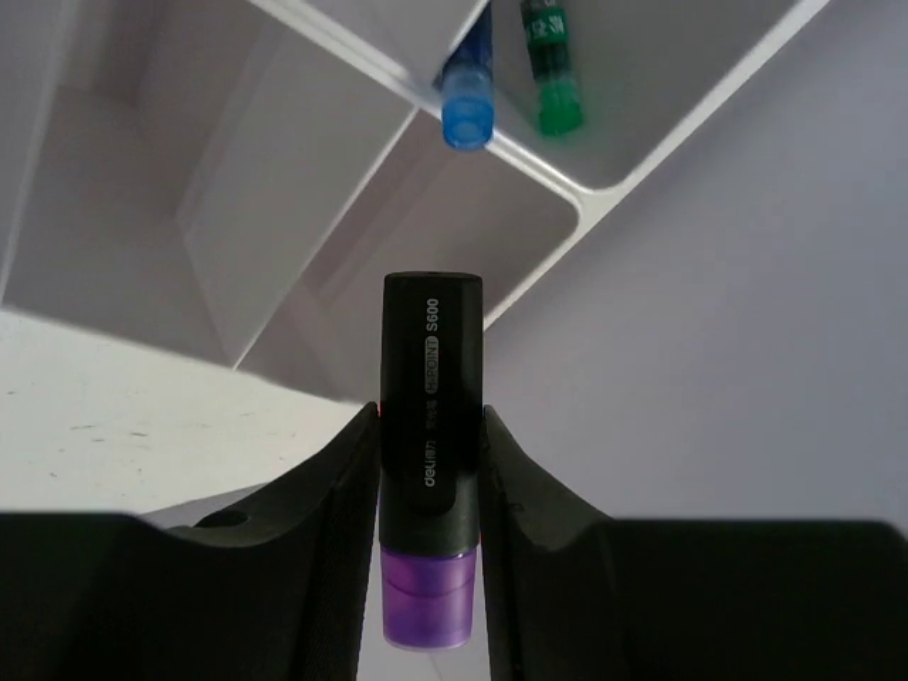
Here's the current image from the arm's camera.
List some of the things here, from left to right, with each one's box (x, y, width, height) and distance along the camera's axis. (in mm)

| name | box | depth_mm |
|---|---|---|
| white desk organizer | [0, 0, 827, 400] | 151 |
| blue marker | [441, 6, 54, 144] | 99 |
| green marker | [521, 0, 62, 135] | 124 |

